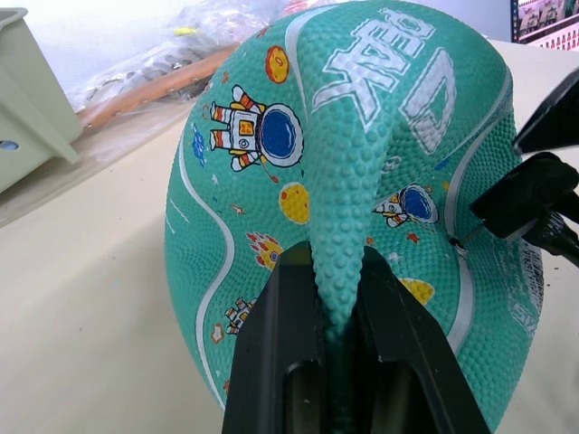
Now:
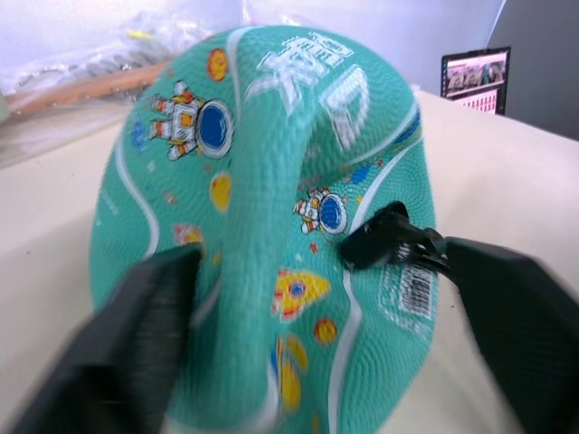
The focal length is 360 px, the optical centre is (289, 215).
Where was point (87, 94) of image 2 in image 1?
[145, 99]
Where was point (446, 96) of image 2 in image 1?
[518, 40]
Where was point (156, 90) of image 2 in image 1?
[212, 98]
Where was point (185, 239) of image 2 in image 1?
[263, 246]
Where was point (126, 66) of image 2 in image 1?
[177, 64]
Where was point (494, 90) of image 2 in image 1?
[577, 23]
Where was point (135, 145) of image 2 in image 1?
[196, 156]
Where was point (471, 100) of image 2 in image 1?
[550, 39]
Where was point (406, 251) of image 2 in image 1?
moved
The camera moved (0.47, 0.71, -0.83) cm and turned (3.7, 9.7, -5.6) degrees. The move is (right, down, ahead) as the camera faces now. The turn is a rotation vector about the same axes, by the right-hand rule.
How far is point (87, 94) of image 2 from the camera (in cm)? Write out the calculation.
In image 1: (145, 99)
Lens distortion: small
Corrected for the turn = (145, 99) rotated by (-3.7, -9.7, 5.6) degrees = (85, 98)
Parallax in y = 98 - 94 = 4 px, too small to triangulate
Depth by eye ~ 38.2 cm
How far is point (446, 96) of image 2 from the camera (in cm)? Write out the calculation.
In image 1: (518, 40)
Lens distortion: small
Corrected for the turn = (518, 40) rotated by (-3.7, -9.7, 5.6) degrees = (448, 99)
Parallax in y = 99 - 96 = 3 px, too small to triangulate
Depth by eye ~ 81.7 cm
